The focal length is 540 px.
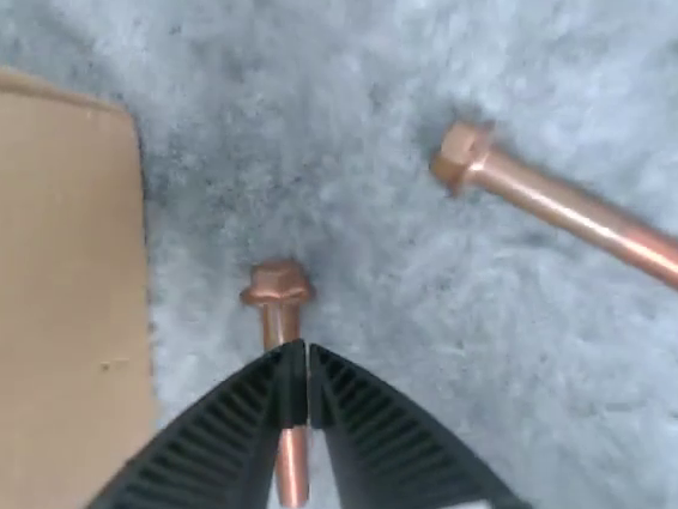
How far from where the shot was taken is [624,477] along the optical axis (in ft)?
0.46

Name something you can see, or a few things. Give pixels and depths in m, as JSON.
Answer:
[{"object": "cardboard box", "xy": [41, 279], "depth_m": 0.115}, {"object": "copper bolt", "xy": [278, 292], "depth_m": 0.138}]

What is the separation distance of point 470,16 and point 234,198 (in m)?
0.07

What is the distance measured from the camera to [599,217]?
0.371 feet

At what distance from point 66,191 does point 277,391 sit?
0.06m

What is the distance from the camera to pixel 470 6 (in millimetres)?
124

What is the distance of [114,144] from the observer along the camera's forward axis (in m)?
0.13

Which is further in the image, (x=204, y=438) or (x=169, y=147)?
(x=169, y=147)

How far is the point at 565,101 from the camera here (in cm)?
12.4

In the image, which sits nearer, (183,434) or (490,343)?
(183,434)

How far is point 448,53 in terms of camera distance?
0.13 meters

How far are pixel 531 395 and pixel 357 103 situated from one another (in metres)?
0.09

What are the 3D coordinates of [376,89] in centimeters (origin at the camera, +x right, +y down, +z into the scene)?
(0.9, -4.0, 13.4)

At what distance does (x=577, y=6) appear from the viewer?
11.8 centimetres

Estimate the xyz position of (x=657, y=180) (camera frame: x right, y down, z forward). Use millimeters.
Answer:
(70, -16, 122)

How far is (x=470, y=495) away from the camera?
0.08 metres

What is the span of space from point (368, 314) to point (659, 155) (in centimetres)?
7.7
